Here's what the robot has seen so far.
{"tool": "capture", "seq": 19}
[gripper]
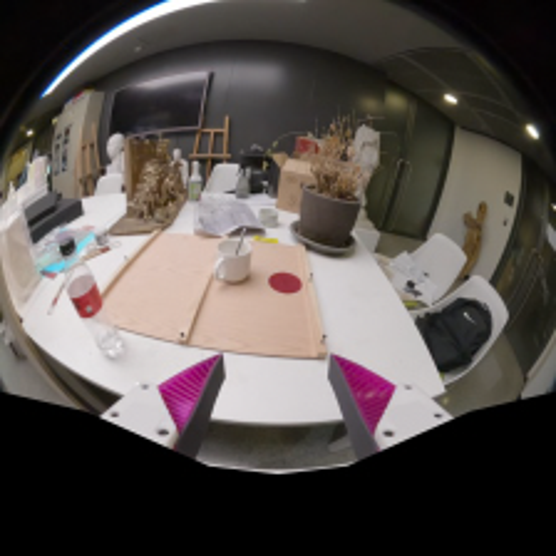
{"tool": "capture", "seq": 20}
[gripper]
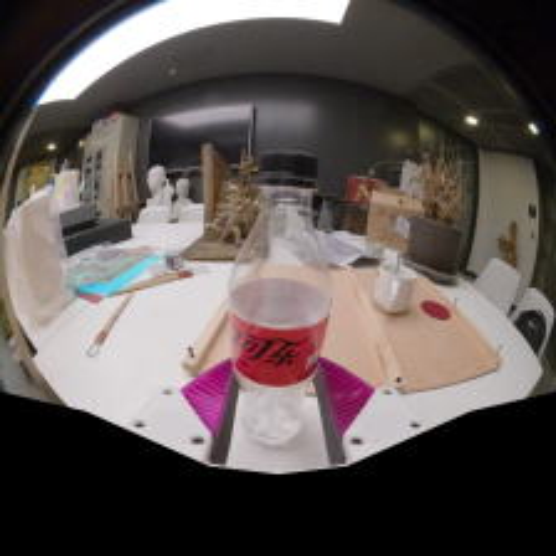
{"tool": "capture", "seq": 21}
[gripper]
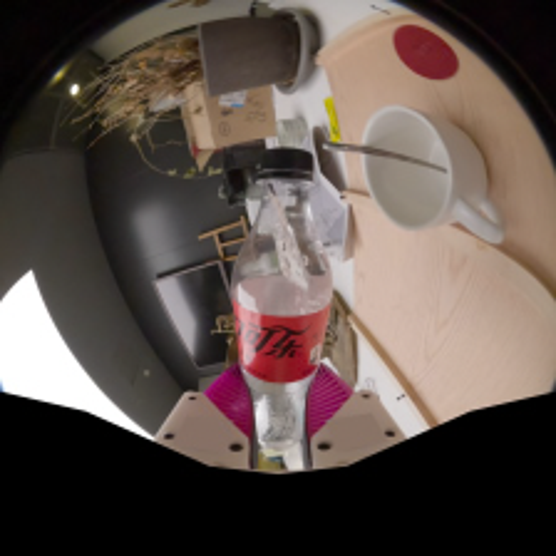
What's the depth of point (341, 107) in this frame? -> ~25.3 cm.
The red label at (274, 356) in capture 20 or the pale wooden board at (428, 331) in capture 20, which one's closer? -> The red label.
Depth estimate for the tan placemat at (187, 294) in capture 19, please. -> ~49.1 cm.
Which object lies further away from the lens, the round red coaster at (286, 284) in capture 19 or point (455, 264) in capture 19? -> Point (455, 264) in capture 19.
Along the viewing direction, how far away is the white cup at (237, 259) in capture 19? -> ~50.0 cm.
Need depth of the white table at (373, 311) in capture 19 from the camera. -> ~54.5 cm.
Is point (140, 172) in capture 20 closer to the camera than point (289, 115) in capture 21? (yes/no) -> No.
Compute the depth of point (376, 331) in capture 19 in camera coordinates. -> ~48.6 cm.
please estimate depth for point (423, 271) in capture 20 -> ~61.1 cm.
